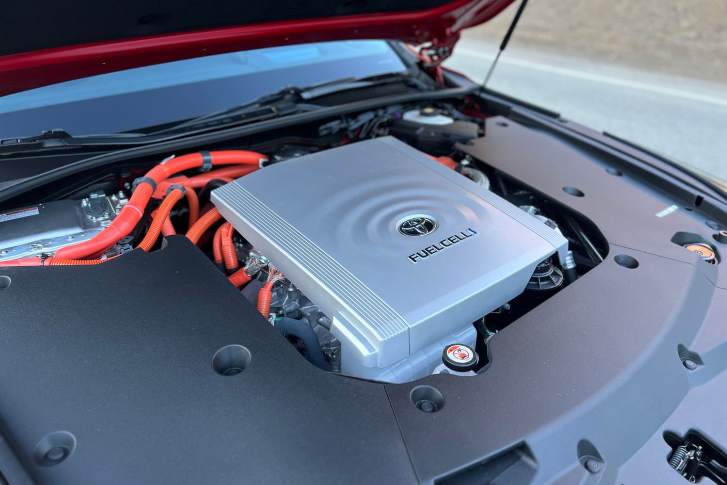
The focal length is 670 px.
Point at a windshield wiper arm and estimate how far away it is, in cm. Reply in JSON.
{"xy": [293, 99], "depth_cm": 153.5}
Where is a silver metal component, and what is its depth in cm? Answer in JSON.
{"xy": [380, 259], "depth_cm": 102.2}
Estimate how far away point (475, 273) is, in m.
1.004
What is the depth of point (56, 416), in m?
0.865
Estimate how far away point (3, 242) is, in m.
1.096
